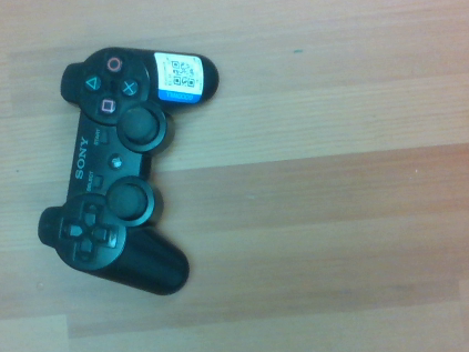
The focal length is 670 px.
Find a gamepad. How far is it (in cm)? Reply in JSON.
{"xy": [103, 234], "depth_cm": 38.5}
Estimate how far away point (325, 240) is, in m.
0.434
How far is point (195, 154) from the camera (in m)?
0.438
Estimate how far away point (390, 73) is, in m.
0.436
